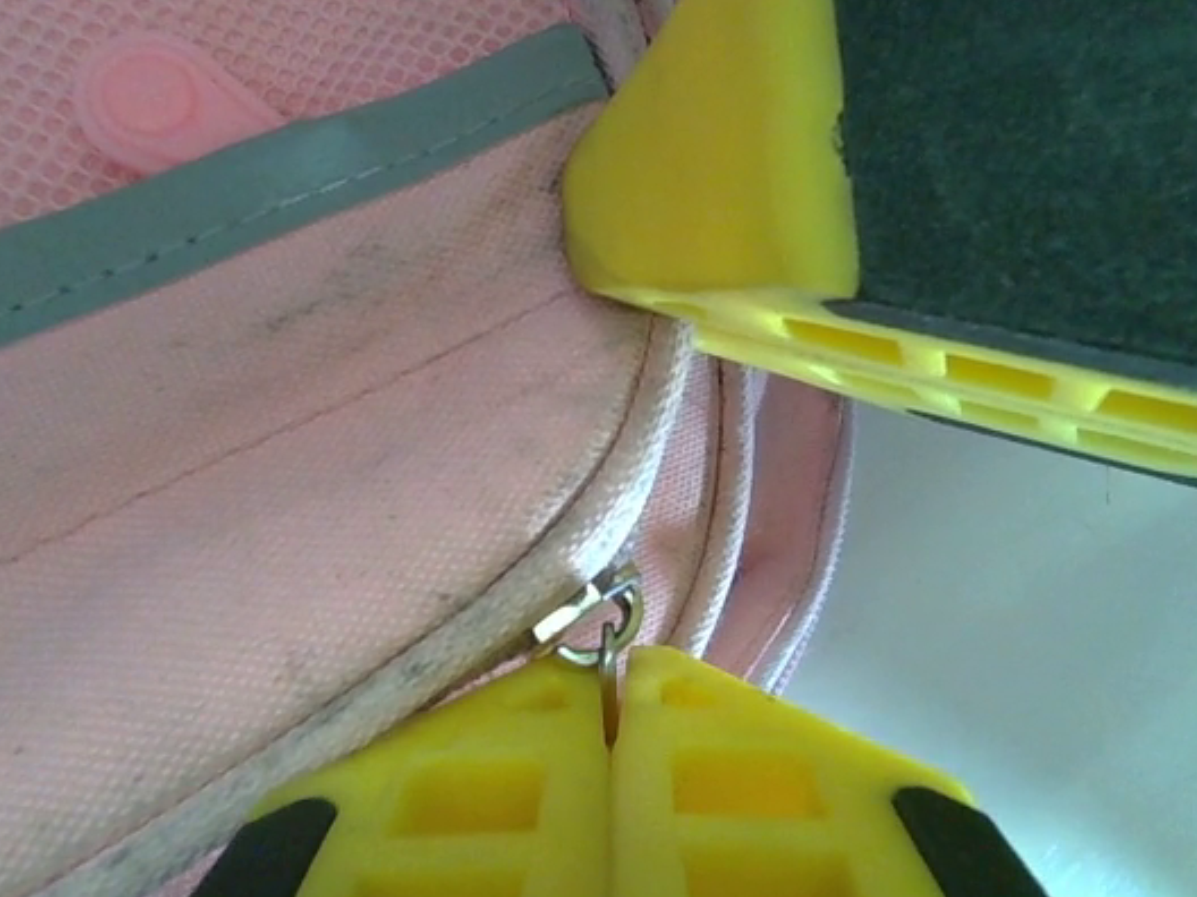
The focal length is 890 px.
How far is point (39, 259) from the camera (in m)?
0.077
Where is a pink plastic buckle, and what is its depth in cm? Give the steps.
Location: (157, 107)
Edge pixels: (83, 126), (225, 72)
Apparent size = sqrt((225 - 83)**2 + (126 - 72)**2) = 152 px
Actual size ~ 1.4 cm
Distance from the camera = focal length * actual size / apparent size = 890 * 1.4 / 152 = 8.2 cm
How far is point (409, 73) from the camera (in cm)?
9.1
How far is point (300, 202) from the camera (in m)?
0.084
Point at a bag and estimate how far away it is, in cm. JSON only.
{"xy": [264, 420], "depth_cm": 8.1}
